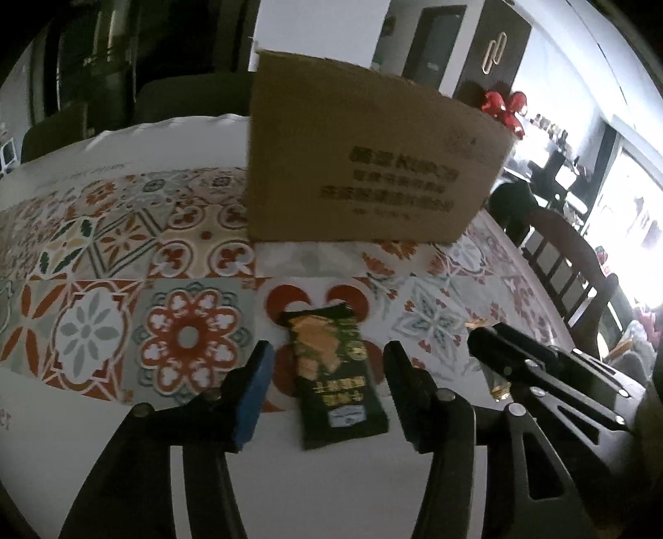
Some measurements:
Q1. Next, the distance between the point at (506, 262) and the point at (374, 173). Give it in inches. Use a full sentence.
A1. The Euclidean distance from the point at (506, 262) to the point at (374, 173) measures 9.6 inches.

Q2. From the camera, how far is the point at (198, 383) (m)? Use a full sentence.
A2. Relative to the camera, the point at (198, 383) sits at a depth of 0.128 meters.

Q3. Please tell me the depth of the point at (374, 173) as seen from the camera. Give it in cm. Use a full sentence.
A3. From the lens, the point at (374, 173) is about 17.6 centimeters away.

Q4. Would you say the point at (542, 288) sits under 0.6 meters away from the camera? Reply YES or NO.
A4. YES

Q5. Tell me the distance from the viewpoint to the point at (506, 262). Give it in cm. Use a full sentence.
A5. From where the picture was taken, the point at (506, 262) is about 28.8 centimeters away.

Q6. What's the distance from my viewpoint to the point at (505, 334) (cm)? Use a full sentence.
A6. The camera is separated from the point at (505, 334) by 12.7 centimeters.

